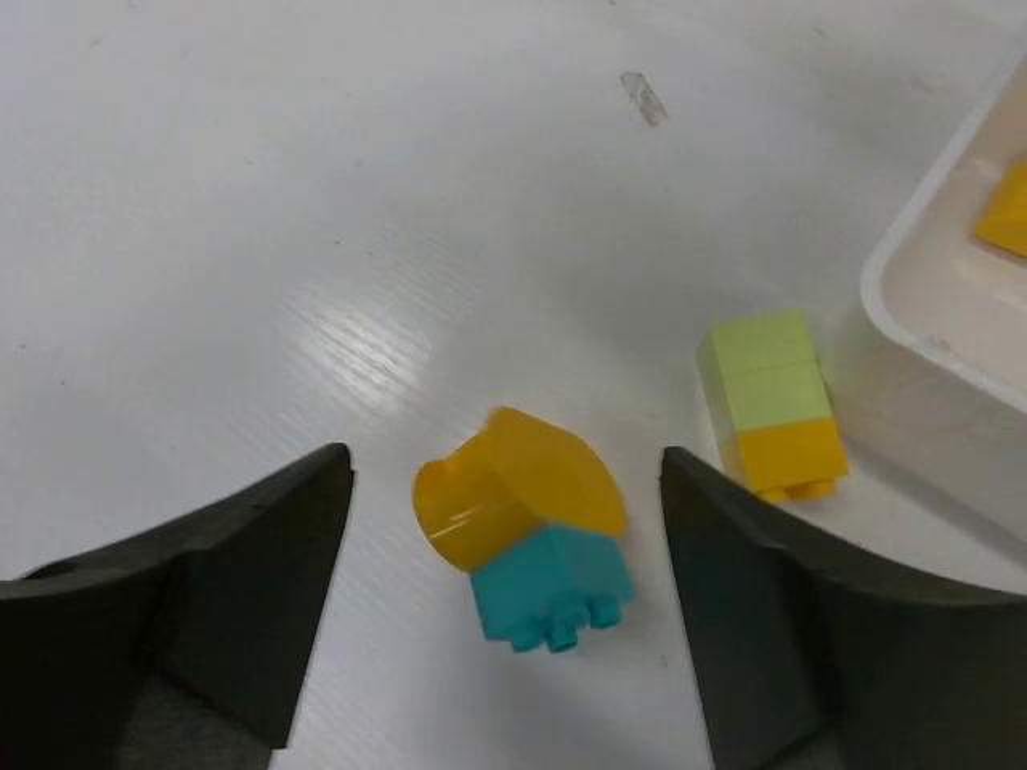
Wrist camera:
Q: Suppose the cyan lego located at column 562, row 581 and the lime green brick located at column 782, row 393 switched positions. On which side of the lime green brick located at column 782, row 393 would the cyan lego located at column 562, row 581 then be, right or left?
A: right
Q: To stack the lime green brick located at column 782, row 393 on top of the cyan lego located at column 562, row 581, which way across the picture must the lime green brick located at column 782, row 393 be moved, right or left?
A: left
